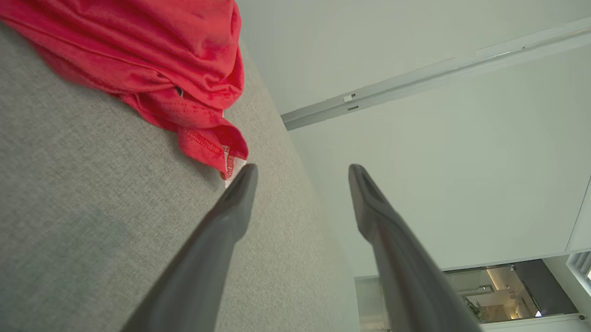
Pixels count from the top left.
Of the two, the red hem at (x=207, y=137) and pixel (x=318, y=82), the farther is pixel (x=318, y=82).
Seen from the camera, pixel (x=525, y=254) lies at a depth of 35 inches.
When pixel (x=118, y=102) and pixel (x=407, y=148) are compared by camera distance, the farther is pixel (x=407, y=148).
From the camera's viewpoint, the farther of pixel (x=257, y=84) and pixel (x=412, y=267) is pixel (x=257, y=84).
Pixel (x=484, y=207) lies at roughly 31 inches from the camera.
Going straight from the red hem at (x=207, y=137) to pixel (x=484, y=207) covers 39 inches.
The actual distance between pixel (x=412, y=267) and pixel (x=407, y=148) is close to 30 inches.
Measured in 3D, the distance from pixel (x=525, y=254) to pixel (x=118, y=102) is 52 inches.
